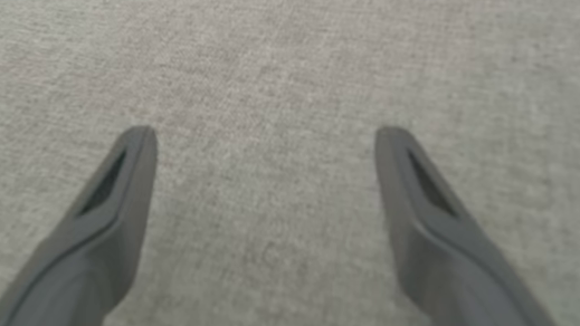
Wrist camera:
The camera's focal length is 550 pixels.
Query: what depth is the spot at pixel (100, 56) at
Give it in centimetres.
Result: 14.6 centimetres.
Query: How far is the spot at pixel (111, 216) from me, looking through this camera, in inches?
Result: 3.3 inches.
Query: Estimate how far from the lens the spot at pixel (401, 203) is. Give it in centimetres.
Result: 8.7 centimetres.
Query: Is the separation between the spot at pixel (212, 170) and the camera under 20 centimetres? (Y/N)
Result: Y.
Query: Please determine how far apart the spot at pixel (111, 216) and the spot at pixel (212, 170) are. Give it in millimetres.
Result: 34 millimetres.
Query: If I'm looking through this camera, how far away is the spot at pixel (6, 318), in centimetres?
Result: 6.9 centimetres.
